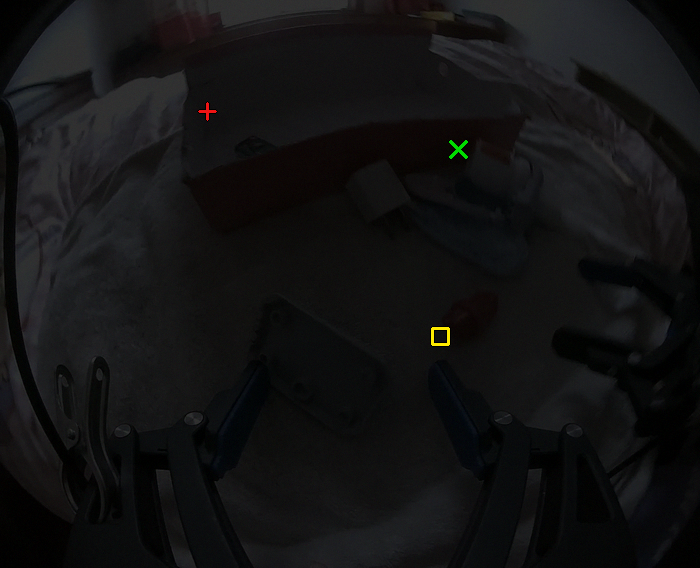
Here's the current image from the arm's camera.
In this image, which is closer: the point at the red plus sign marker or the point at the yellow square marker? In this photo, of the point at the red plus sign marker and the point at the yellow square marker, the one closer to the camera is the point at the yellow square marker.
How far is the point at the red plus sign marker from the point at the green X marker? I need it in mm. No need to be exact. The straight-line distance between the point at the red plus sign marker and the point at the green X marker is 239 millimeters.
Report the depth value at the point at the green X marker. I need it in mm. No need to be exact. In camera coordinates, the point at the green X marker has a depth of 174 millimeters.
